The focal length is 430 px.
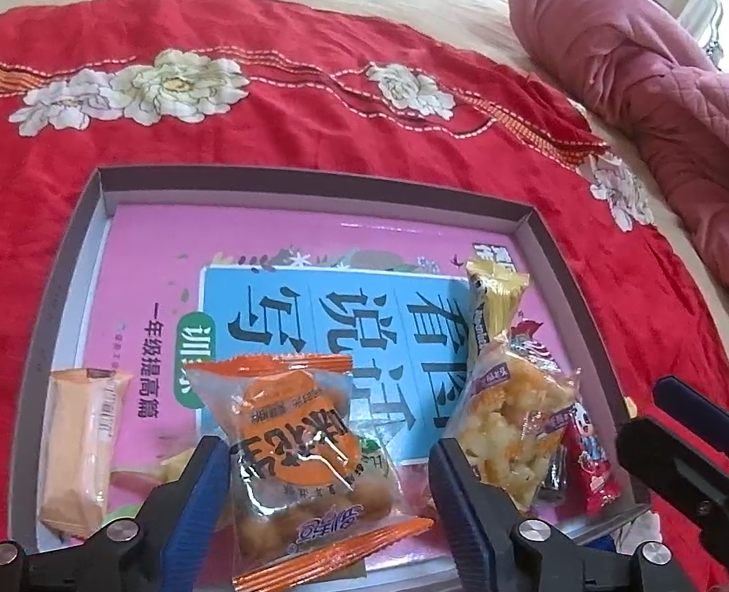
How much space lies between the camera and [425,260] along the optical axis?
10.90 inches

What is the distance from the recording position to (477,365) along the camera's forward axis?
0.610ft

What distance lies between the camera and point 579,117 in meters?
0.442

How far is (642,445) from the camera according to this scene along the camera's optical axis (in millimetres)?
112

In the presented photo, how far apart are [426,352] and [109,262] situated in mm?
182

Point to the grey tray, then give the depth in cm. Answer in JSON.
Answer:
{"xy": [63, 304], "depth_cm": 17.2}

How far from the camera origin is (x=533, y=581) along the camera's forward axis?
6.2cm

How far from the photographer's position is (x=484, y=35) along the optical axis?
686mm

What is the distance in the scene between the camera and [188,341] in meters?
0.196

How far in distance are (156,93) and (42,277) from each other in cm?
19.1

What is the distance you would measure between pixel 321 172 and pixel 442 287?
103 millimetres

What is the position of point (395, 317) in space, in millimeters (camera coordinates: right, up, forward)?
(17, -12, 242)

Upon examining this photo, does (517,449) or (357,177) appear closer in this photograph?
(517,449)

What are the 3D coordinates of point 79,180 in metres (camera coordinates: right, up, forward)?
(-0.186, 0.082, 0.235)

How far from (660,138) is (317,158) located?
617mm

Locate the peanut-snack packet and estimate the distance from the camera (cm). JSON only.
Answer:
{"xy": [304, 471], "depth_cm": 13.0}

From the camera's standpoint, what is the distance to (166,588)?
5.9 cm

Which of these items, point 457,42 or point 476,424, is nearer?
point 476,424

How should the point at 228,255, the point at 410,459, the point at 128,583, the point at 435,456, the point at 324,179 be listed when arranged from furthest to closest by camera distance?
the point at 324,179 > the point at 228,255 > the point at 410,459 > the point at 435,456 > the point at 128,583
